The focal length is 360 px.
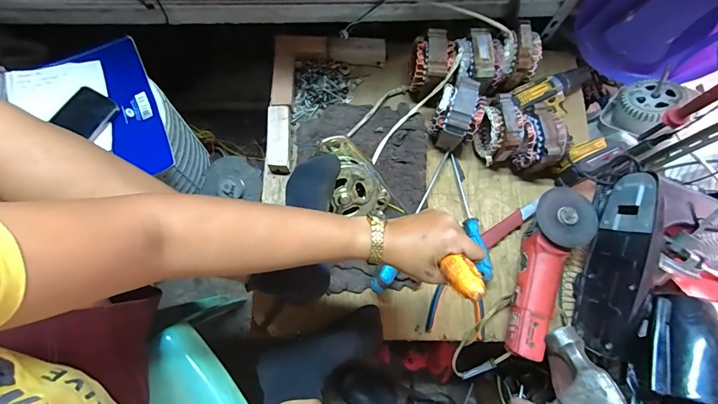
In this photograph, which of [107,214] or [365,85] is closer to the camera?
[107,214]

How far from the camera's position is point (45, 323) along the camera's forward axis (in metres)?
0.343

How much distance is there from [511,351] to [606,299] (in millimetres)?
169

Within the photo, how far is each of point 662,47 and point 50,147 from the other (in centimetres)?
98.7

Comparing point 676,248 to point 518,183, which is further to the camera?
point 518,183

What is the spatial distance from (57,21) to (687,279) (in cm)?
123.5

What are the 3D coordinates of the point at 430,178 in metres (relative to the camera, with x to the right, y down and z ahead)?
(0.137, -0.046, 0.688)

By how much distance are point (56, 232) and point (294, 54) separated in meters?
0.589

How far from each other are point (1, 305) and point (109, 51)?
66.9 cm

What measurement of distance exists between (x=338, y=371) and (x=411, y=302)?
1.286 ft

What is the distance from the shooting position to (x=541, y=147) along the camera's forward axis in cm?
61.9

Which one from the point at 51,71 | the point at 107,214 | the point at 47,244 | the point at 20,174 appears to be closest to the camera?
the point at 47,244

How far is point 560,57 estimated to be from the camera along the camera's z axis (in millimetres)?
761

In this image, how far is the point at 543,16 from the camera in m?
0.751

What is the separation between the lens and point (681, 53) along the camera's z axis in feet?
2.263

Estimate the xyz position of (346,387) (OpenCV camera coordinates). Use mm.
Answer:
(-32, 458, 883)

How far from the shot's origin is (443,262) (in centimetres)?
37.1

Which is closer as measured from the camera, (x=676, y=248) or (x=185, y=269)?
(x=185, y=269)

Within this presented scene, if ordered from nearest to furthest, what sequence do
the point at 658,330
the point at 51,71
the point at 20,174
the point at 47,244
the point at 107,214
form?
the point at 47,244, the point at 107,214, the point at 20,174, the point at 658,330, the point at 51,71

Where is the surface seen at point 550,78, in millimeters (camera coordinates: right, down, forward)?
(379, -245, 710)

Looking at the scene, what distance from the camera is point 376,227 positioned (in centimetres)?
39.1

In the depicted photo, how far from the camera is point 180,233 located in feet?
1.010

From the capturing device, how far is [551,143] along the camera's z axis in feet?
1.997
